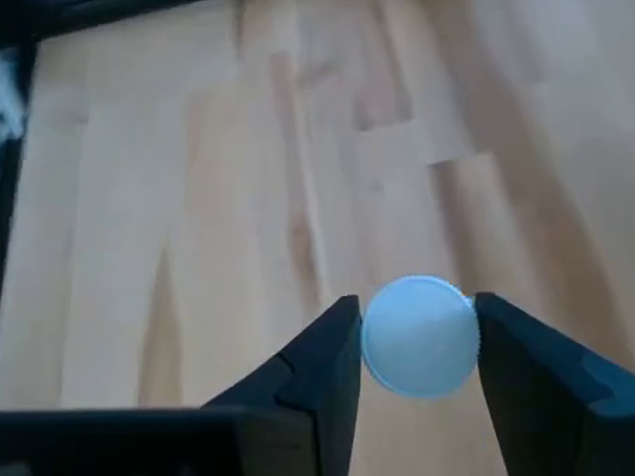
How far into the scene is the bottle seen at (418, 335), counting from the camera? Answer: I'd estimate 99 mm.
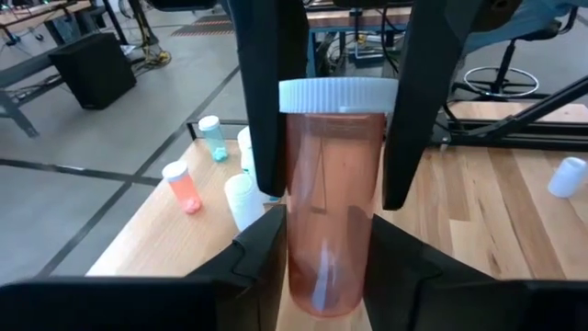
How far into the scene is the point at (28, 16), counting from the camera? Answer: I'd estimate 2767 mm.
